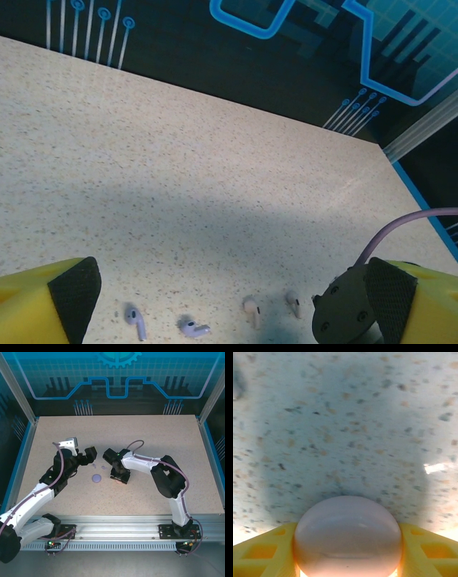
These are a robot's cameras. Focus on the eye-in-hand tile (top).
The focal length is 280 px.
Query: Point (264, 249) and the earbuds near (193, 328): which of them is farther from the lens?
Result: point (264, 249)
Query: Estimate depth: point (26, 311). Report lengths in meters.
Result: 0.062 meters
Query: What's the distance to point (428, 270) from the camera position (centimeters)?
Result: 7.8 centimeters
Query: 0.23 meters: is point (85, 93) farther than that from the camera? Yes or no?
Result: yes
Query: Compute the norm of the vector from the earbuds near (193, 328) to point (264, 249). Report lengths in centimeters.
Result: 15.3 centimeters
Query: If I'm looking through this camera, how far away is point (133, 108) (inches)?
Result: 17.9 inches
